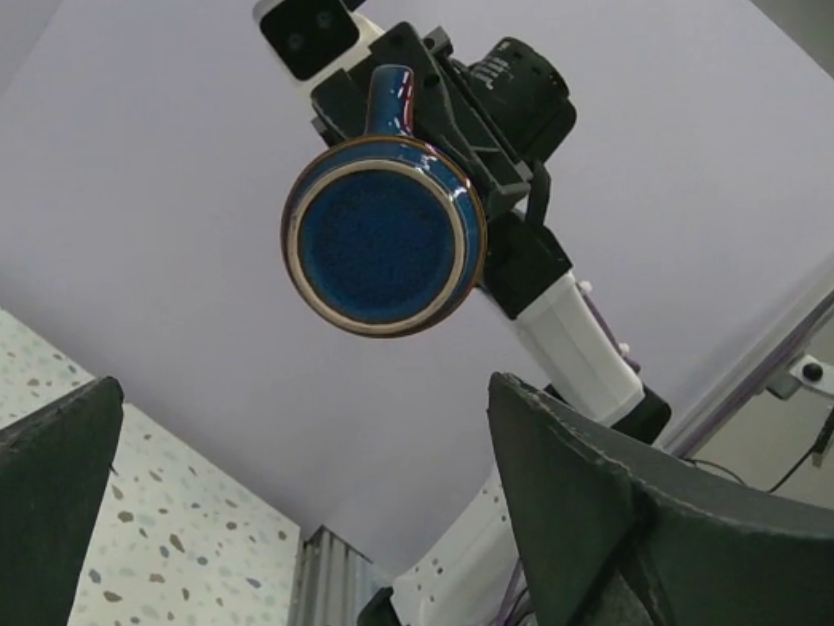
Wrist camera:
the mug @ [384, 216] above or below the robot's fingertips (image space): above
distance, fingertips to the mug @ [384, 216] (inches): 2.1
